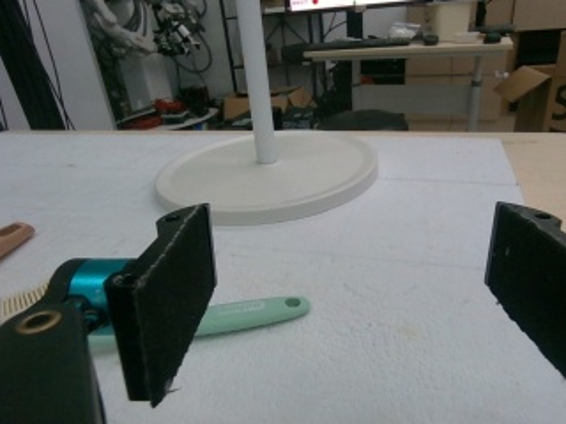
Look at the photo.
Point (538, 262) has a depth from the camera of 78 millimeters.
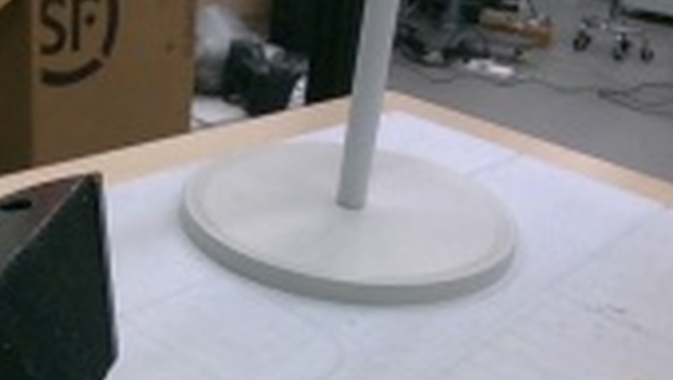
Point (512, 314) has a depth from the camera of 457 millimeters.
